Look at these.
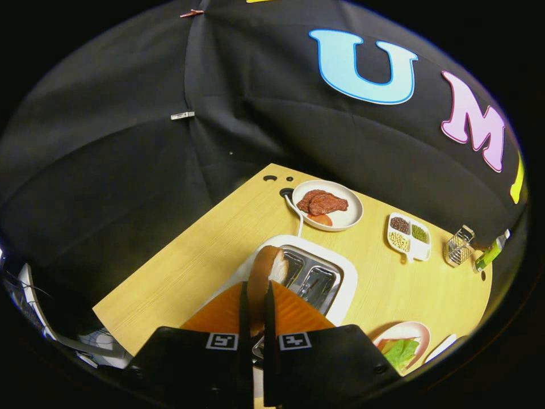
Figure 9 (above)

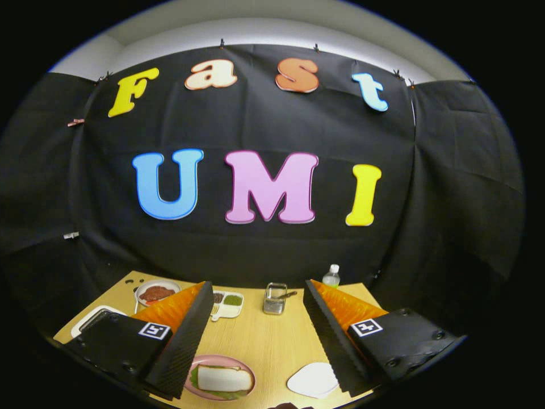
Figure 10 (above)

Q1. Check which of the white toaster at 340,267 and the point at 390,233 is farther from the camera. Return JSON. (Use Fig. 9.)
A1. {"estimate": "point at 390,233"}

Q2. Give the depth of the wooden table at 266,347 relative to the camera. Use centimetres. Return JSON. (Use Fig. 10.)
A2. {"estimate_cm": 39.2}

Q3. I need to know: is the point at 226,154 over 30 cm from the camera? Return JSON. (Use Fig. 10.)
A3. {"estimate": true}

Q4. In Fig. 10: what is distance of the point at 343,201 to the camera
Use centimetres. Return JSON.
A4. {"estimate_cm": 75.8}

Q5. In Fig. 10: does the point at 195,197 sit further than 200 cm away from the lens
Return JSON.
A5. {"estimate": false}

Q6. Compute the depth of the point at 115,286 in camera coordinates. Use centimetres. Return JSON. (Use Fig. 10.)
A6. {"estimate_cm": 54.1}

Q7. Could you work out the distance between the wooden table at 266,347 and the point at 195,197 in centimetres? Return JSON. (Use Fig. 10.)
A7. {"estimate_cm": 66.2}

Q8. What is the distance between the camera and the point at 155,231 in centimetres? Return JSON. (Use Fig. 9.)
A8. {"estimate_cm": 66.5}

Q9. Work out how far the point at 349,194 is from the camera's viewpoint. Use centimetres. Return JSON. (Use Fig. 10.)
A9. {"estimate_cm": 75.7}

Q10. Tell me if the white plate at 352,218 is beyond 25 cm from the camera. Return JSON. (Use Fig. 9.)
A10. {"estimate": true}

